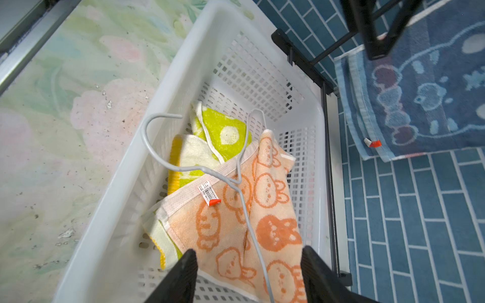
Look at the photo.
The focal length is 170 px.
Q: Please report the distance between the fingertips and the white basket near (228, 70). Report lengths in centimetres. No need to be exact.
A: 28 centimetres
Q: Does the end effector need a leftward or rightward shift to align with the blue towel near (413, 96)?
A: right
Q: how much further forward from fingertips to the blue towel
Report lengths in centimetres. No need to be exact.
A: 27 centimetres
